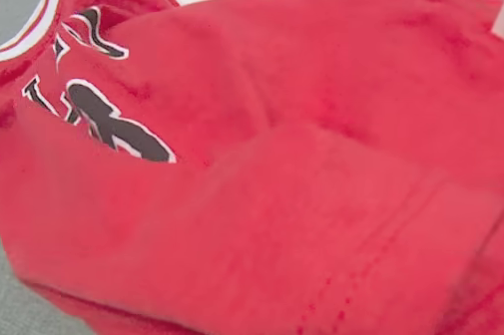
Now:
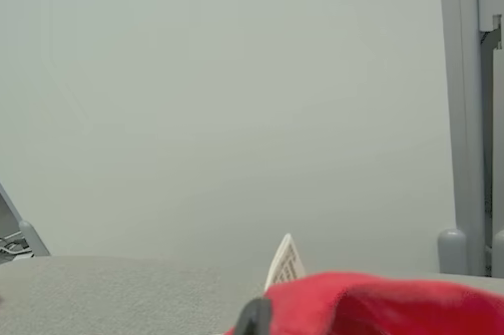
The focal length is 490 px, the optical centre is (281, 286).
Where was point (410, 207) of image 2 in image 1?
out of view
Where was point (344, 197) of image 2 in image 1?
out of view
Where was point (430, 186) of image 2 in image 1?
out of view
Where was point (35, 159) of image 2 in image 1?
out of view
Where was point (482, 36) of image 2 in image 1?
out of view
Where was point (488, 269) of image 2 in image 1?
out of view
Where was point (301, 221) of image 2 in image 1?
out of view
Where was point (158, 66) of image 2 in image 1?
out of view
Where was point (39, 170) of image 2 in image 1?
out of view
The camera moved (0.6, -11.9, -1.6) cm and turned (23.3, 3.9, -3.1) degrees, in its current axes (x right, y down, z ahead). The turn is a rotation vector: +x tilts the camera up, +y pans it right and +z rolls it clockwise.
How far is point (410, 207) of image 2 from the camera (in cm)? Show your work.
In image 1: out of view, so can't triangulate
Estimated depth ≈ 67.0 cm
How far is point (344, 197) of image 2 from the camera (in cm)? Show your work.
In image 1: out of view, so can't triangulate
Estimated depth ≈ 70.8 cm
